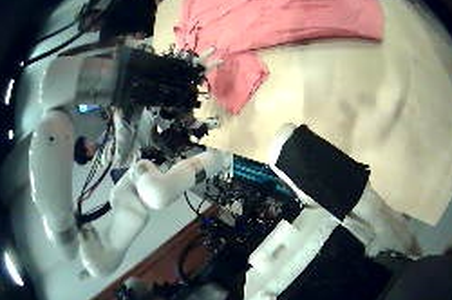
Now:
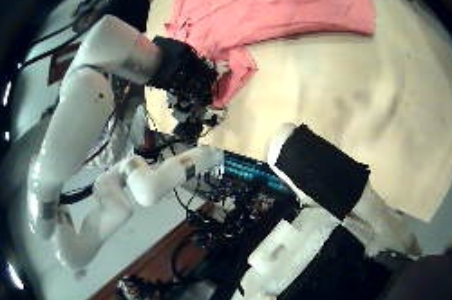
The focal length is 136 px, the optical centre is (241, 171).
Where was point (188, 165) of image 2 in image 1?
[198, 169]
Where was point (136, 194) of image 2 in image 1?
[147, 198]
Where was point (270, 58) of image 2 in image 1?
[280, 63]
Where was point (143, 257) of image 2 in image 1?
[149, 258]
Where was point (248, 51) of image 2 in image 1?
[260, 55]
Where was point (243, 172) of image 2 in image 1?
[251, 176]
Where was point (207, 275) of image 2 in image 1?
[213, 278]
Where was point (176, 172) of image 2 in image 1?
[185, 176]
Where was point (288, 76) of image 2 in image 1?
[298, 81]
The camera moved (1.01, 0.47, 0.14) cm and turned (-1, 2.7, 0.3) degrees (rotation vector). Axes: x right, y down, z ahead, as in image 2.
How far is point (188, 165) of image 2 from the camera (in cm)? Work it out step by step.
Same point in image 1: (198, 169)
Lens distortion: small
Corrected for the turn = (198, 169) rotated by (1, -2.7, -0.3) degrees = (191, 167)
Shift in x = 191 - 188 = 3 px, too small to triangulate
Depth ~ 41.6 cm
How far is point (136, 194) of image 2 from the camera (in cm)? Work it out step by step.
Same point in image 1: (147, 198)
Lens distortion: too large to triangulate
Depth ~ 30.0 cm
